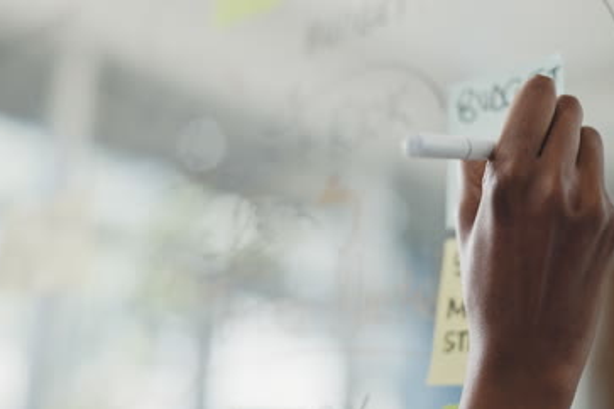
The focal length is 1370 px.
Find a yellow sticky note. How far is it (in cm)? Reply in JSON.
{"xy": [450, 325], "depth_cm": 73.6}
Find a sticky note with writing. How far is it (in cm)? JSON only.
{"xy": [487, 112], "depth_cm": 73.8}
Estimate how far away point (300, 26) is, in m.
0.869
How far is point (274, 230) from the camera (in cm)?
85.0
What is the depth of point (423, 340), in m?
0.752
